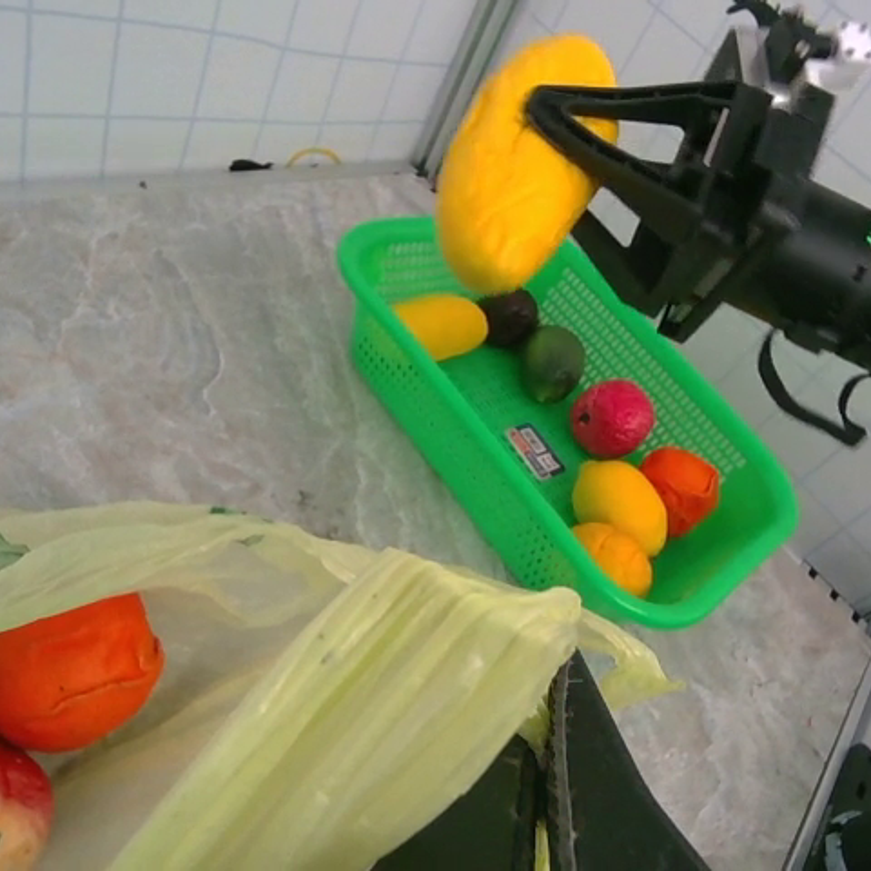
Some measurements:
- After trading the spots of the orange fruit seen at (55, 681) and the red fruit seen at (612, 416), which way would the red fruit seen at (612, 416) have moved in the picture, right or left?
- Left
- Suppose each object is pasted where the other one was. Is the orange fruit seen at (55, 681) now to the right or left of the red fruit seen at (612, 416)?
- Right
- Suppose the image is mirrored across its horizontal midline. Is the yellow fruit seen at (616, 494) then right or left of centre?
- Right
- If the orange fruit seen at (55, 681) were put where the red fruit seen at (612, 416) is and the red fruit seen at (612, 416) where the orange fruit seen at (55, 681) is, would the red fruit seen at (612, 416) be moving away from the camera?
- No
